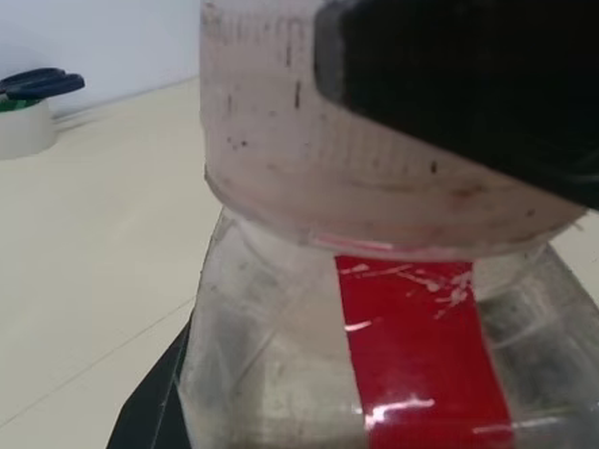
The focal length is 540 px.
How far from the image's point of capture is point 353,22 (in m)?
0.077

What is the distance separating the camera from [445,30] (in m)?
0.057

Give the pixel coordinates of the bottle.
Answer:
(404, 430)

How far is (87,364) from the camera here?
27.7cm

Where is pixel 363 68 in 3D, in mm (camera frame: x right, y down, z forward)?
(9, -23, 80)

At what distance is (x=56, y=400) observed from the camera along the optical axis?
25.5 cm

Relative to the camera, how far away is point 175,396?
6.5 centimetres

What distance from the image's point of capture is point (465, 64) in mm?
58

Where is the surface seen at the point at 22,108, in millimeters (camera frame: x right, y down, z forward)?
(-272, -114, 529)

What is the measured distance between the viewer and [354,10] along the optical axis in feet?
0.254

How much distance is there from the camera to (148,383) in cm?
9.3
